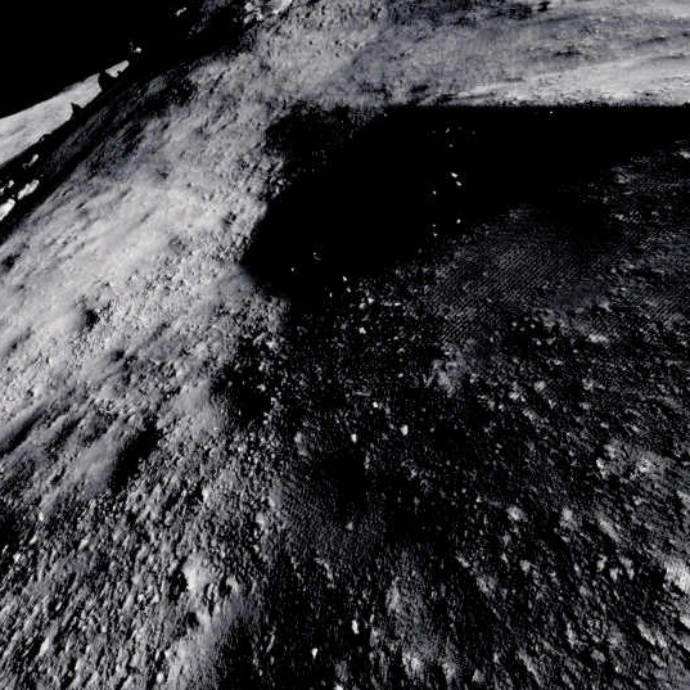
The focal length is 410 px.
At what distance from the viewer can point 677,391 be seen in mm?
1908

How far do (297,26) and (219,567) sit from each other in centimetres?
2013

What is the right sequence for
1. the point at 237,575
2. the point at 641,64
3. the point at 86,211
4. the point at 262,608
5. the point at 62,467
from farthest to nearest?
the point at 86,211, the point at 641,64, the point at 62,467, the point at 237,575, the point at 262,608

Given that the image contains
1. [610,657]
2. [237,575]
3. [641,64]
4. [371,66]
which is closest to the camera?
[610,657]

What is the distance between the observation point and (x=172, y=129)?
12755 mm

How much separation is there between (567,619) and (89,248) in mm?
9434

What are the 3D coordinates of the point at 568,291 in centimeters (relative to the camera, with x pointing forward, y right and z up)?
(273, 146, 36)

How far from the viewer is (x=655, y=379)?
6.56 feet

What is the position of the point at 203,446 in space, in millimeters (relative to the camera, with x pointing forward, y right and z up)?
(3280, -1130, -799)

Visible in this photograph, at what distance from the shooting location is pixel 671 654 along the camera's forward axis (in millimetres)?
1335

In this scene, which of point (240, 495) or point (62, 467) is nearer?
point (240, 495)

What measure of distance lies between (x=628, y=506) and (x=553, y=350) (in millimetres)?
977

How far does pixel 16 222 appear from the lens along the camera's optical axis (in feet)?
37.0

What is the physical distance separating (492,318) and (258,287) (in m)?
3.67

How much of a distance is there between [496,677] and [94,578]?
2354 mm

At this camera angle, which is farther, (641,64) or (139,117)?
(139,117)

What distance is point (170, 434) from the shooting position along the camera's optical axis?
11.6 ft

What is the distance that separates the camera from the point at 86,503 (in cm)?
315

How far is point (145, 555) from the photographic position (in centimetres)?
259

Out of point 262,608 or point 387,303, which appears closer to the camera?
point 262,608

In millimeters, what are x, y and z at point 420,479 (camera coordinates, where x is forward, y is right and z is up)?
(2234, 398, -710)

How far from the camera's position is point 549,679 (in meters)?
1.43

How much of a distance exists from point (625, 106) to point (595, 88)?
3.87 feet
